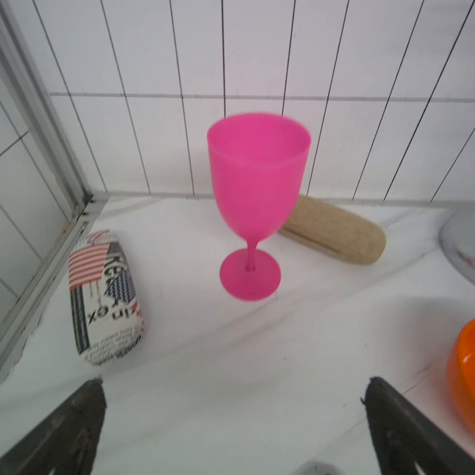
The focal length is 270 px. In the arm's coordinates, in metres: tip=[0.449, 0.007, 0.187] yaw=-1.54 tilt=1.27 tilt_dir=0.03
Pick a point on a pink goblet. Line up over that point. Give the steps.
Pink goblet: at (255, 197)
Spot straight below the gripper: (226, 462)
Error right in the picture: about 0.022 m
Error up in the picture: about 0.125 m
Picture right, in the arm's axes = (cos(yaw), sin(yaw)) = (cos(-1.54), sin(-1.54)) = (0.031, -1.000)
Picture up, in the arm's axes = (-sin(yaw), cos(yaw)) = (1.000, 0.031)
Move = error right * picture right + error up * picture up = 0.022 * (0.031, -1.000) + 0.125 * (1.000, 0.031) = (0.126, -0.018) m
New position = tip + move = (0.449, 0.007) + (0.126, -0.018) = (0.575, -0.011) m
Distance to move = sqrt(0.126^2 + (-0.018)^2) = 0.127 m
Lined up before moving (within 0.02 m)? 0.127 >= 0.02, so no
